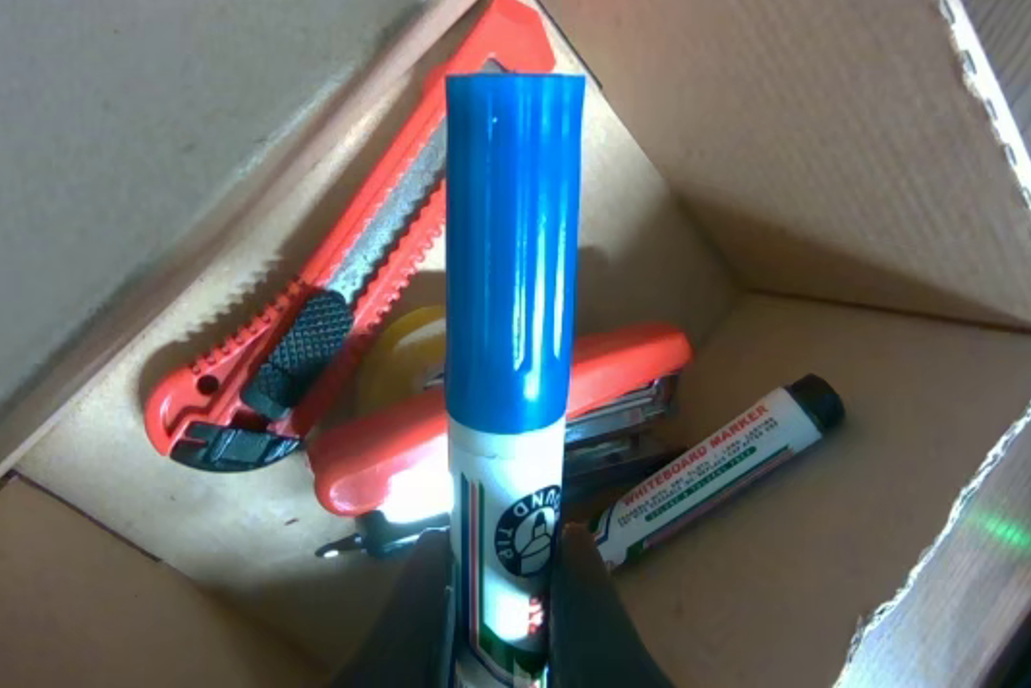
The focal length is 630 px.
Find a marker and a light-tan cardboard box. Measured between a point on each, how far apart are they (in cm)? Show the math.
Marker: at (796, 416), depth ≈ 15.5 cm
Light-tan cardboard box: at (821, 225), depth ≈ 15.9 cm
Difference in the image plane ≈ 4.9 cm
Depth difference = 15.9 - 15.5 = 0.4 cm
Straight-line distance = √(difference in the image plane² + depth difference²) = √(4.9² + 0.4²) = 4.9 cm
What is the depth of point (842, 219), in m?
0.152
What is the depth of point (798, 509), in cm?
14.9
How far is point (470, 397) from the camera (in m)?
0.072
